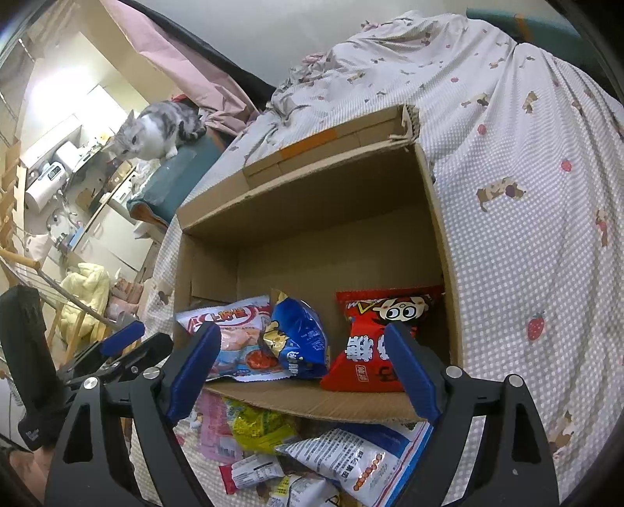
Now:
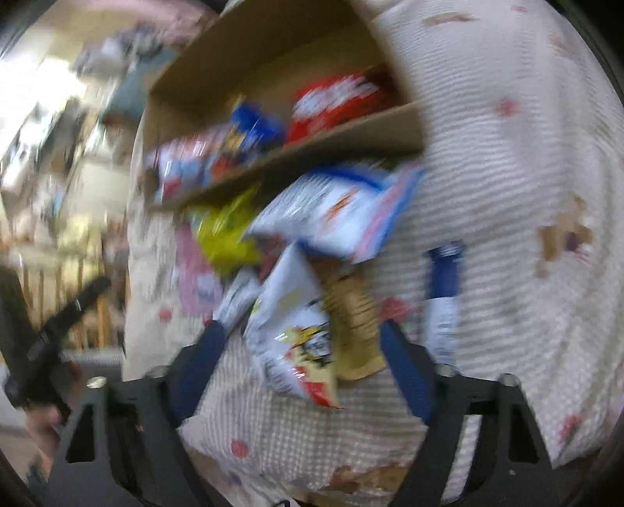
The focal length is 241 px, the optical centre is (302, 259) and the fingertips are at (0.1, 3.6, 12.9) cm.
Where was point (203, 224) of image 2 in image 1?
[238, 420]
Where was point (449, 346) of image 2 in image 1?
out of view
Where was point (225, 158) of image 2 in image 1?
[262, 353]
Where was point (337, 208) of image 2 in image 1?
[364, 475]
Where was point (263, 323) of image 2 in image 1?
out of view
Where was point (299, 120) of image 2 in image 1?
[342, 357]
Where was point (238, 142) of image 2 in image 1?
[279, 344]
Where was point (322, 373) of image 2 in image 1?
out of view
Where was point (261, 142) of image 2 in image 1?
[302, 356]
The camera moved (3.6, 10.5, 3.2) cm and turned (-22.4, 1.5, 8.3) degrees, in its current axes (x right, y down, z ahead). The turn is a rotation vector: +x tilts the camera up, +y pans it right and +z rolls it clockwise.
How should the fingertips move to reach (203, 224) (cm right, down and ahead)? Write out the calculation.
Same point in image 1: (238, 420)
Lens distortion: too large to triangulate
Estimated depth ≈ 18.8 cm
Right of the camera ≈ -8.3 cm
Down from the camera ≈ -2.9 cm
From the fingertips = (right, down, depth) - fingertips = (-8.3, -2.9, 18.8) - (0.1, 3.6, 12.9) = (-8.4, -6.5, 5.9) cm
Would closing now pinch that exact spot? no
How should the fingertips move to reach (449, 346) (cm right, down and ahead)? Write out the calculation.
Same point in image 1: out of view, so can't triangulate
Estimated depth ≈ 11.7 cm
Right of the camera ≈ 8.8 cm
Down from the camera ≈ 5.2 cm
From the fingertips = (right, down, depth) - fingertips = (8.8, 5.2, 11.7) - (0.1, 3.6, 12.9) = (8.7, 1.6, -1.2) cm
Would closing now pinch that exact spot? no
